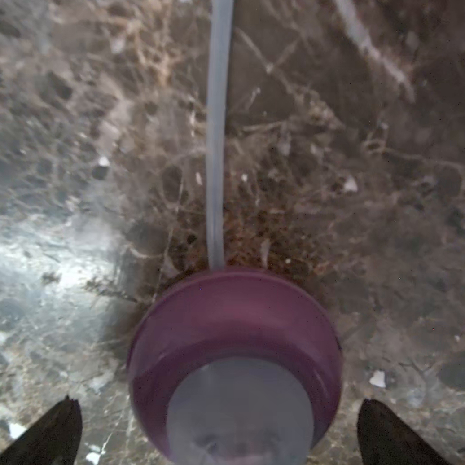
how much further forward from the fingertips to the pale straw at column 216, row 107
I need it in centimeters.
3 cm
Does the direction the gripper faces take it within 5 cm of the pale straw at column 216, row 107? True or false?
False
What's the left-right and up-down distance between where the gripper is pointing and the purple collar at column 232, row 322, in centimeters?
Right by 0 cm, up by 4 cm
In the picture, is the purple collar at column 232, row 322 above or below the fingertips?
Above
